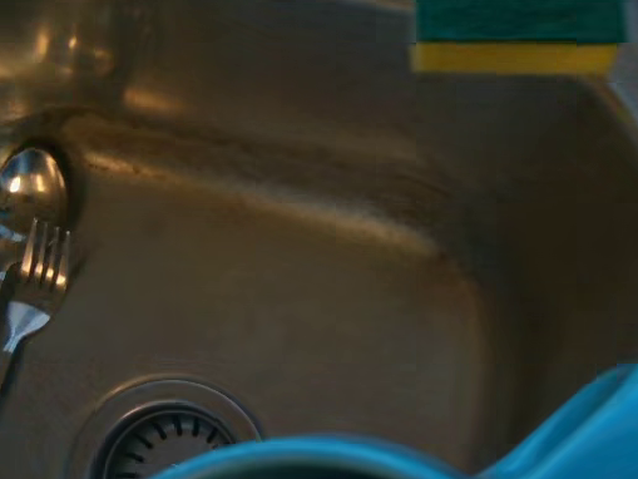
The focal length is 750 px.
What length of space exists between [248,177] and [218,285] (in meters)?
0.064

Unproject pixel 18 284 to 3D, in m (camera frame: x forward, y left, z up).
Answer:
(0.440, 0.172, -0.026)

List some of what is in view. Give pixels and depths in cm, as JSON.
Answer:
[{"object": "drain", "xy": [149, 444], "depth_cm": 42.1}]

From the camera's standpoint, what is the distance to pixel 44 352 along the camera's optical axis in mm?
431

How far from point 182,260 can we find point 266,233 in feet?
0.166

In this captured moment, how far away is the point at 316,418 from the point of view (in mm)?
407

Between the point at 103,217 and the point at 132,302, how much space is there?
0.054m

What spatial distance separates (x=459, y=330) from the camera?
410mm

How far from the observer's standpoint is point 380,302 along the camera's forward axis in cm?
41.8

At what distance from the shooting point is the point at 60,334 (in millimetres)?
432

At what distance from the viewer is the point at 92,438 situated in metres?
0.419

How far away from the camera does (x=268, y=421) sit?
40.9cm

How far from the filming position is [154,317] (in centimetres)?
42.9

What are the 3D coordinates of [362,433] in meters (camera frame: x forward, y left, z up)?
(0.403, -0.024, -0.105)

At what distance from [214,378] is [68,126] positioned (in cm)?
17.0
